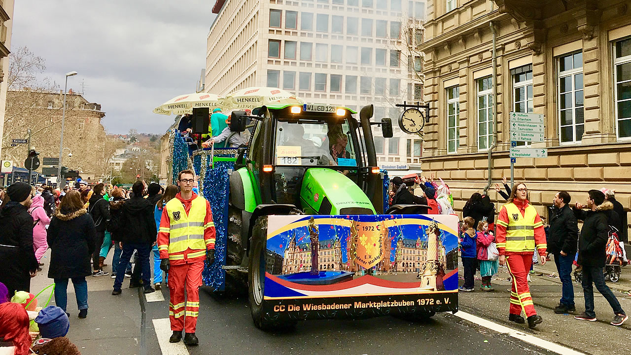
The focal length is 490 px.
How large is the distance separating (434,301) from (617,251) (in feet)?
17.7

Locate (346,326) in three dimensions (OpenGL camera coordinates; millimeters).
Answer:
(382, -1818, -5922)

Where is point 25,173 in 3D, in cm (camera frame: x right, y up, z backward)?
(-2823, 36, -4734)

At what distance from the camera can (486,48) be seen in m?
16.5

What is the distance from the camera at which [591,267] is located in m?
6.41

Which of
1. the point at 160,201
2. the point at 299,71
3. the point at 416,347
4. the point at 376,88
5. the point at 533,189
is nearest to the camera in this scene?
the point at 416,347

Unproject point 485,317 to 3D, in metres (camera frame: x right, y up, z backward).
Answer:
(2.26, -1.87, -6.46)

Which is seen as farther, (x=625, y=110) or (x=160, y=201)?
(x=625, y=110)

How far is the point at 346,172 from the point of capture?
669 centimetres

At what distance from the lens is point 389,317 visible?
251 inches

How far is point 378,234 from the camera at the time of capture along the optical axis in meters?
5.24

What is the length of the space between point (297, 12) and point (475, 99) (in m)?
35.8

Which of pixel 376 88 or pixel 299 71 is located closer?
pixel 376 88

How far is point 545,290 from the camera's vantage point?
8.61m

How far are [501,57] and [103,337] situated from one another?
14.6 metres

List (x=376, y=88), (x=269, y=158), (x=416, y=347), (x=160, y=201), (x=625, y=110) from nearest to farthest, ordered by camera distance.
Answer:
(x=416, y=347) < (x=269, y=158) < (x=160, y=201) < (x=625, y=110) < (x=376, y=88)

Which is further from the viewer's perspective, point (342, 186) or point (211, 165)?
point (211, 165)

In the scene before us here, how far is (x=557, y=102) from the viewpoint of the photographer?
13977mm

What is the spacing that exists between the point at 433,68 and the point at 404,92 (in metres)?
19.8

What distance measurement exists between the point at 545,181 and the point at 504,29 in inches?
204

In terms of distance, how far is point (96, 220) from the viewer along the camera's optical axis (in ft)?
31.5

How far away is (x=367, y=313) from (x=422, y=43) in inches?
641

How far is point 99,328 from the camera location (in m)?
5.89
